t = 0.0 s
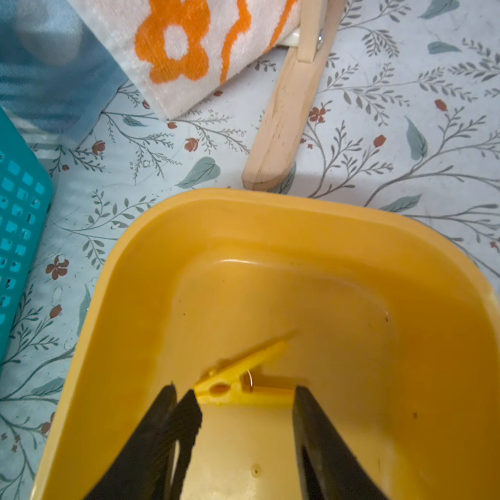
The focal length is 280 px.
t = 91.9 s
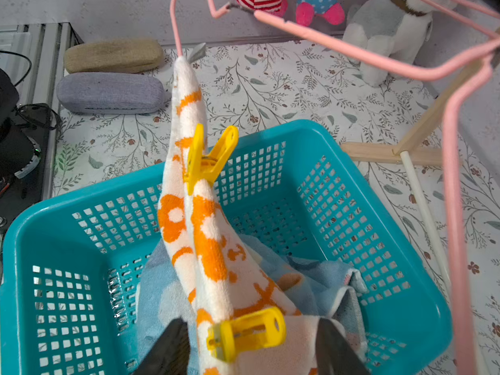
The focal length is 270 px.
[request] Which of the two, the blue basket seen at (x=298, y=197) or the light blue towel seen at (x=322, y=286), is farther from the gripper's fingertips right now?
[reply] the blue basket
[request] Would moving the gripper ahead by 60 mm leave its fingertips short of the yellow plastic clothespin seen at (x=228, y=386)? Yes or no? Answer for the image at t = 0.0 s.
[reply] no
